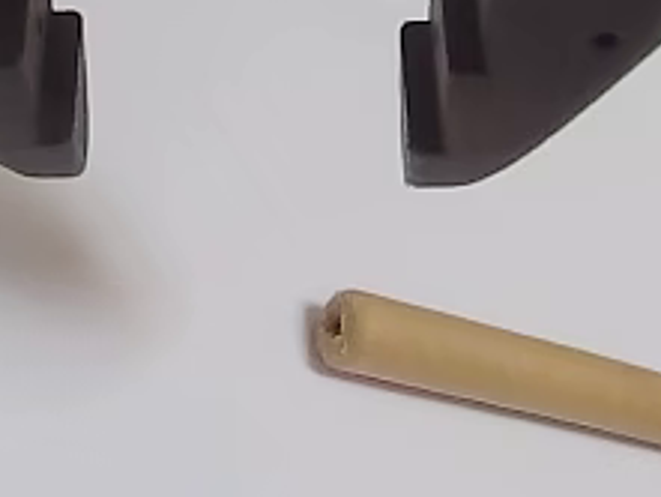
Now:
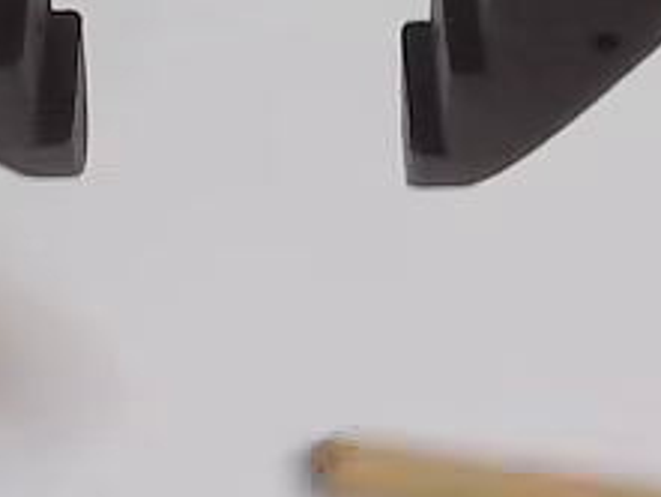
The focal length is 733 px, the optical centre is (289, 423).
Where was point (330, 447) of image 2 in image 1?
moved
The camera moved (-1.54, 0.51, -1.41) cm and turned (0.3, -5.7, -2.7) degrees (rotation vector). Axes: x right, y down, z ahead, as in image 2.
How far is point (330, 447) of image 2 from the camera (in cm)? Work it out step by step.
Match in image 1: it moved, so can't triangulate
Estimated depth ≈ 17.2 cm
